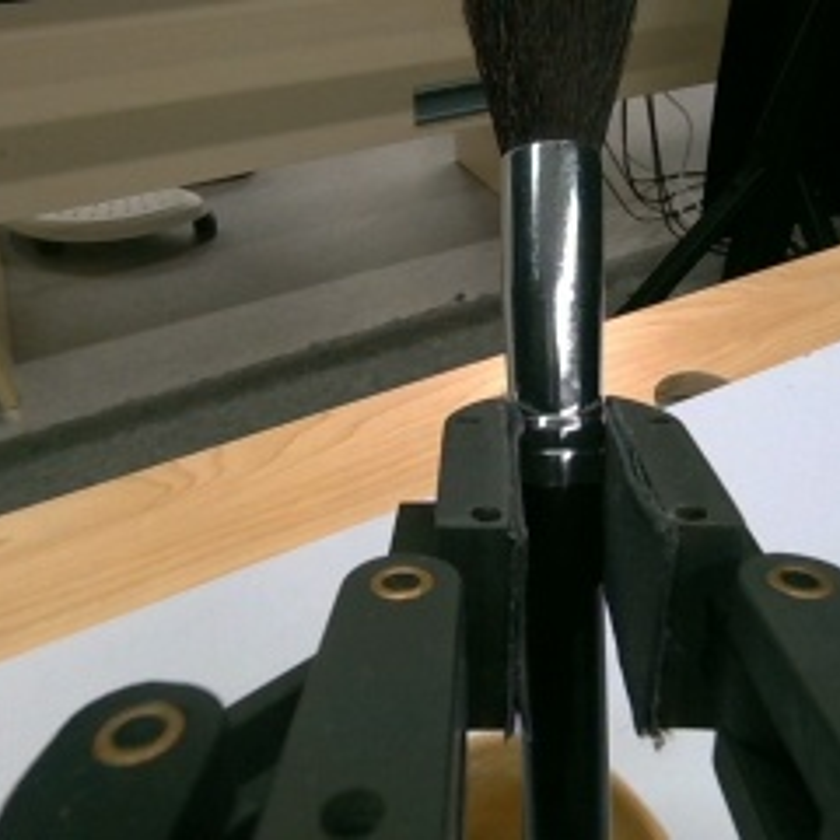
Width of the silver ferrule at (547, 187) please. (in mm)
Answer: ~11 mm
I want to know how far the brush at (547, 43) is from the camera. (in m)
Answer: ~0.085 m
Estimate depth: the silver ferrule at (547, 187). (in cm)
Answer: ~8.7 cm
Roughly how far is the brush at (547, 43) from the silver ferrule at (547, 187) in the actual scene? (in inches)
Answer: ~0.6 in
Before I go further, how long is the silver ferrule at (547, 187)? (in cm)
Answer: ~3.9 cm
